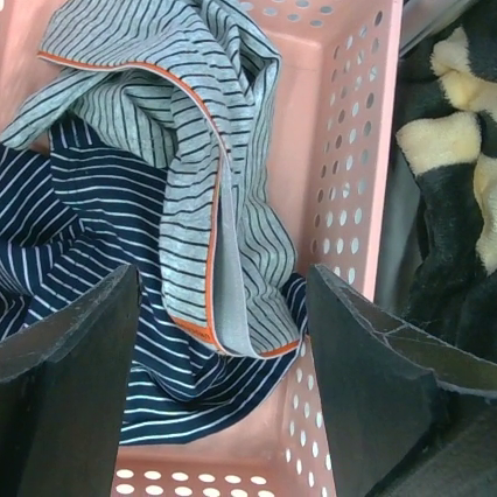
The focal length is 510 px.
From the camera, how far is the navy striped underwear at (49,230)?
26.5 cm
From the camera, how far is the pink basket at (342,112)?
28.9 cm
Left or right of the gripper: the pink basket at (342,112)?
Right
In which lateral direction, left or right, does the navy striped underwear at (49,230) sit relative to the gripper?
Left
